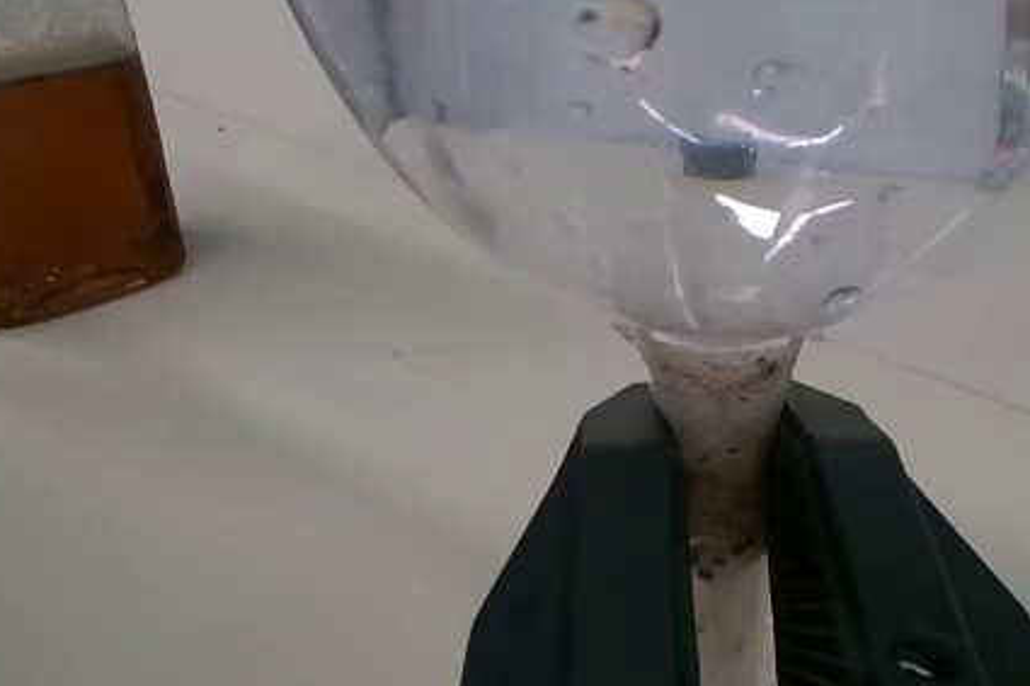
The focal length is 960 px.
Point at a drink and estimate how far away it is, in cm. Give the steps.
Position in the image: (35, 178)
Opposite edges: (6, 83), (57, 312)
Size in pixels = sqrt((57 - 6)^2 + (312 - 83)^2) = 235 px
Actual size: about 6.2 cm
Depth = focal length * actual size / size in pixels = 960 * 6.2 / 235 = 25.3 cm
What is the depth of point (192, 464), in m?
0.211
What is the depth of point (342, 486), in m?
0.202
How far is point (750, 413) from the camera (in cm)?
8.0
